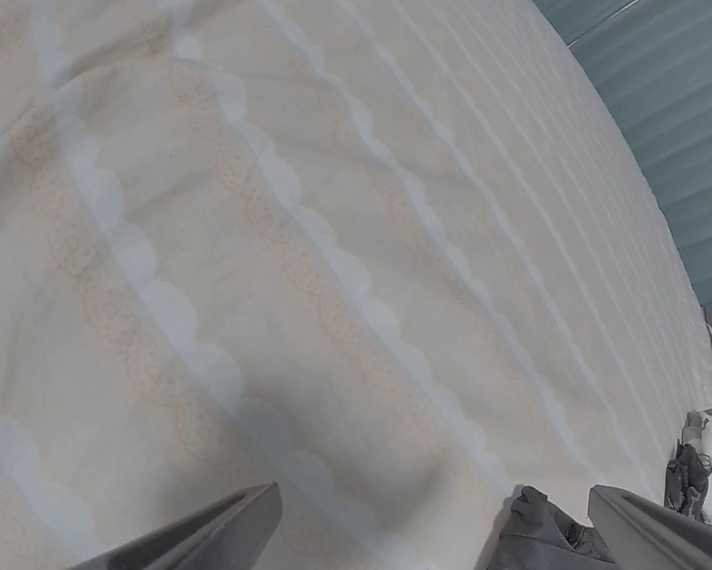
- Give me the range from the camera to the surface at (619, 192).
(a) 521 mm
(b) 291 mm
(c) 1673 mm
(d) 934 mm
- (a)
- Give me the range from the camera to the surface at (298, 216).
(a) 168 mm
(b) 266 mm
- (a)
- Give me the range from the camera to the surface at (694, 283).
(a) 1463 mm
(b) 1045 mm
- (b)
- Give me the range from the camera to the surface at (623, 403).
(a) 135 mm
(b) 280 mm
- (b)
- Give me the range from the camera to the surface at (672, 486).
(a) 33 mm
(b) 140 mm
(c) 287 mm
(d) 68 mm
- (c)
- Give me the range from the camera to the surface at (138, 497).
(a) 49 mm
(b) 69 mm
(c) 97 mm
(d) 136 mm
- (c)
